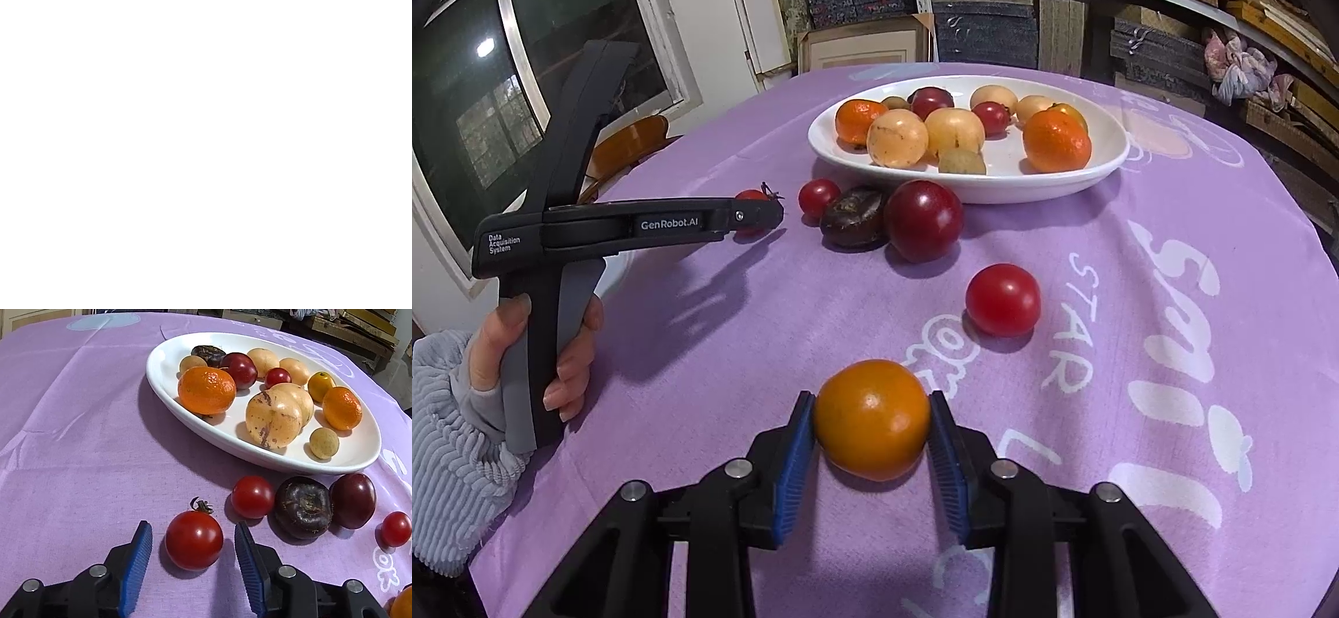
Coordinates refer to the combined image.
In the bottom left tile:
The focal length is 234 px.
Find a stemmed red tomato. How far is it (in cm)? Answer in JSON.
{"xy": [193, 539], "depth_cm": 10.7}
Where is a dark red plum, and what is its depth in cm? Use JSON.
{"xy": [354, 499], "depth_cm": 12.9}
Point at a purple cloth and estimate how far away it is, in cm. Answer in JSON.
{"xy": [41, 436], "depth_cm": 16.8}
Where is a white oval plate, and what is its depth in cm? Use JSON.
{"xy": [270, 454], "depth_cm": 13.5}
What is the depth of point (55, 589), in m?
0.067
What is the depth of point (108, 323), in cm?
39.8
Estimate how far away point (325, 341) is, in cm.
107.2
